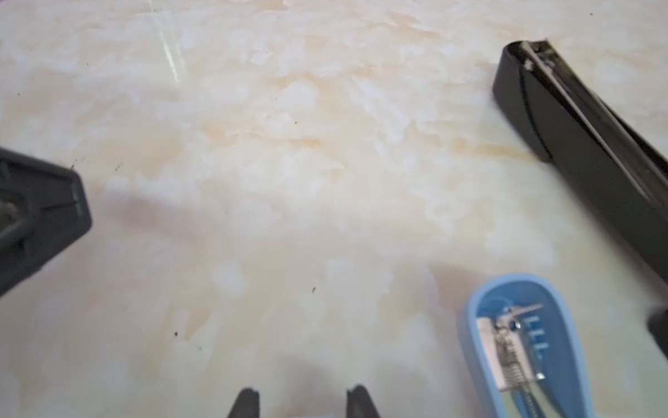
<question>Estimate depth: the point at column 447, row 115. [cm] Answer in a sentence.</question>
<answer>In this image, the depth of the point at column 447, row 115 is roughly 21.7 centimetres.</answer>
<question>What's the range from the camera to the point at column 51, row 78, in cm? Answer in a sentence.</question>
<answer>Relative to the camera, the point at column 51, row 78 sits at a depth of 24.7 centimetres.</answer>
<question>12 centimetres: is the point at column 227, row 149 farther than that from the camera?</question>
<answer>yes</answer>
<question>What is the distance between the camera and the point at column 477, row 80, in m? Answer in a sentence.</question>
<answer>In this image, the depth of the point at column 477, row 80 is roughly 0.236 metres.</answer>
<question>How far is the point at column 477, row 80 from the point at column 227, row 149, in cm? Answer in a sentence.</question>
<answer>Measured in 3D, the distance from the point at column 477, row 80 to the point at column 227, row 149 is 15.6 centimetres.</answer>
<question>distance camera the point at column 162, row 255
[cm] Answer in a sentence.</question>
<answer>The distance from the camera to the point at column 162, row 255 is 16.0 centimetres.</answer>
